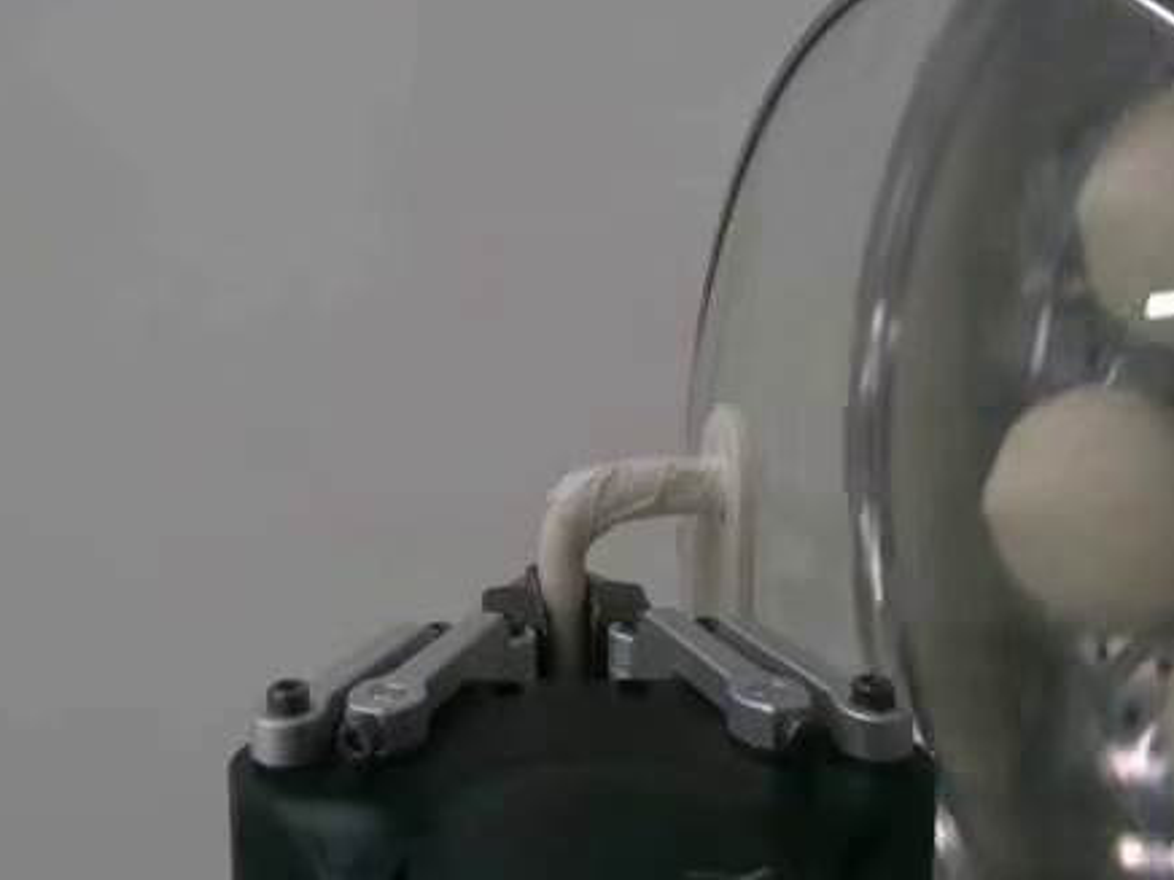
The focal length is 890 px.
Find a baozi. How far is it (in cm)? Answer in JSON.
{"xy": [1097, 507], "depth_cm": 26.3}
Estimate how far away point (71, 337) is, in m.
0.53
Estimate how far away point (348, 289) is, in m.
0.55
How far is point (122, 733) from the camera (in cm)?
53.4
